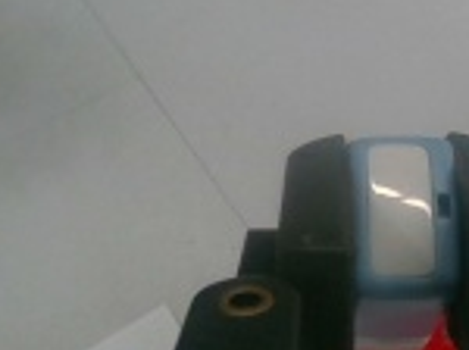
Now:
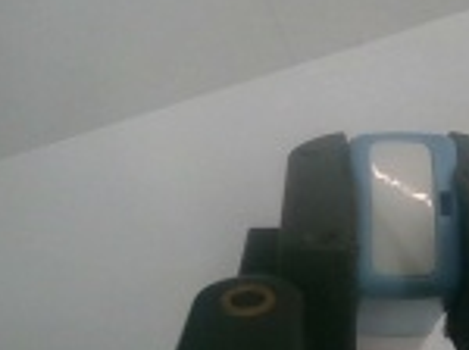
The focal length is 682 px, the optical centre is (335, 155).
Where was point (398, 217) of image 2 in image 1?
moved
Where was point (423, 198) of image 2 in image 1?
moved
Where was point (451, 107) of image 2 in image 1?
out of view
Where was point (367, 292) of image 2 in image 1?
on the gripper
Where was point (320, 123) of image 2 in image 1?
out of view
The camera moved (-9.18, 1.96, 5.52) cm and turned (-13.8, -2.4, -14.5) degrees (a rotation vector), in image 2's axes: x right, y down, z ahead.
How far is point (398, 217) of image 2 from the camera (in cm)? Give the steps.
Same point in image 1: it moved, so can't triangulate
Depth ≈ 9.0 cm
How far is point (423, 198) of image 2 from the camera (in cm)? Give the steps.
Same point in image 1: it moved, so can't triangulate
Depth ≈ 9.1 cm
